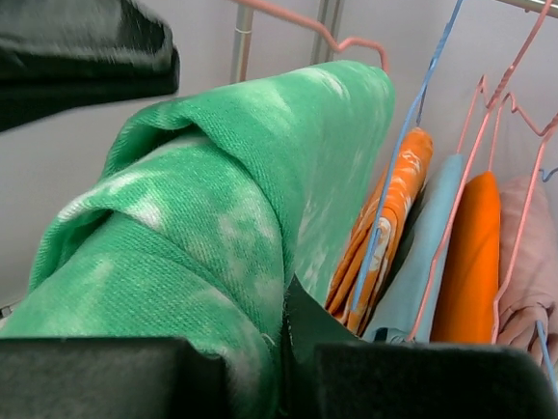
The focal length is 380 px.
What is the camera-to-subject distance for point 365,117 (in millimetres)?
174

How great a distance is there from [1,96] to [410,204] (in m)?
0.400

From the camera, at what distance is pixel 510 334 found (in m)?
0.338

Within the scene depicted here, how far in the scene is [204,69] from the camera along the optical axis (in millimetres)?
599

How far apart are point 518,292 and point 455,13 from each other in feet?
0.830

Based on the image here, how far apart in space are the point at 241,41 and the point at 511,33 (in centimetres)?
35.0

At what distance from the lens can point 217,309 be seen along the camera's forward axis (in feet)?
0.217

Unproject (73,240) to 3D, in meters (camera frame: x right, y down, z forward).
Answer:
(-0.044, 0.007, 0.080)

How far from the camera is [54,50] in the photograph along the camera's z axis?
0.081m

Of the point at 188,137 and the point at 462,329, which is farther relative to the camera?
the point at 462,329

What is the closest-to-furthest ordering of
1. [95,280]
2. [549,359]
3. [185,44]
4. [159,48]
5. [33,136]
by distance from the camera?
[95,280]
[159,48]
[549,359]
[33,136]
[185,44]

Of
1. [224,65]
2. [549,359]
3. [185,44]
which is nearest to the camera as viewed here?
[549,359]

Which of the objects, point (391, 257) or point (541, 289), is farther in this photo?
point (391, 257)

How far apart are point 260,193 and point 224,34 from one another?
57.0cm

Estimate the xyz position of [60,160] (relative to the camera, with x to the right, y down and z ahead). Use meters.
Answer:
(-0.311, -0.069, 0.530)

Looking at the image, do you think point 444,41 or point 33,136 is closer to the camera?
point 444,41

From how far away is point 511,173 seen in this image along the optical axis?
0.522 metres

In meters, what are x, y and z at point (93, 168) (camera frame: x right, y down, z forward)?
(-0.282, -0.062, 0.571)

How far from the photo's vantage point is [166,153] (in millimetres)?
87

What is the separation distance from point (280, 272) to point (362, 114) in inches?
4.12

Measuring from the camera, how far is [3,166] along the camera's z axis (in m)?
0.484

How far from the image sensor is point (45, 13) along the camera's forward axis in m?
0.083

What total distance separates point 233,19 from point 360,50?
23.4cm
